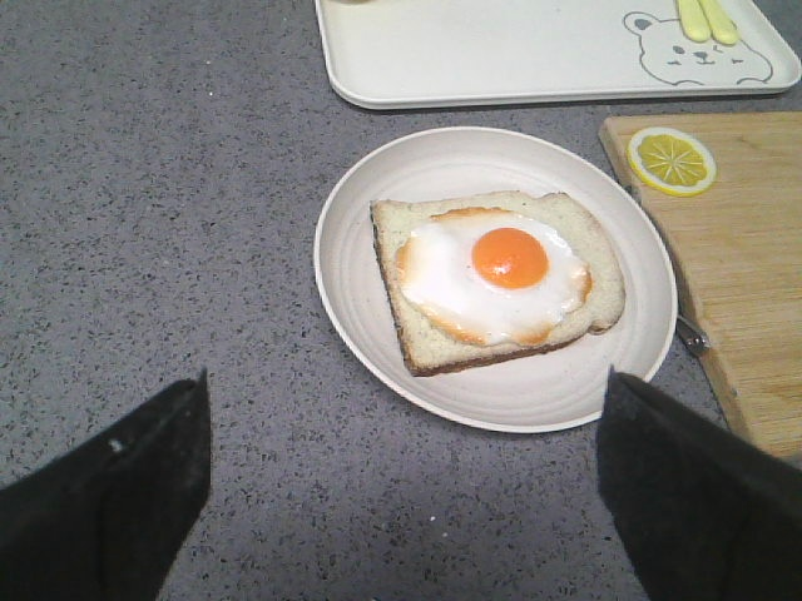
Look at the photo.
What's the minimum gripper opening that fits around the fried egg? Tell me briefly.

Around 0.089 meters, I'd say.

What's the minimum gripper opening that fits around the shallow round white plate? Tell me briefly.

Around 0.196 meters, I'd say.

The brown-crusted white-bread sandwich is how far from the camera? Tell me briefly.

Roughly 0.307 meters.

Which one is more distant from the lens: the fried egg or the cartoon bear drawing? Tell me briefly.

The cartoon bear drawing, I'd say.

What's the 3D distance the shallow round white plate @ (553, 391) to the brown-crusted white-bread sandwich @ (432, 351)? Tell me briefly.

I'd say 0.067 meters.

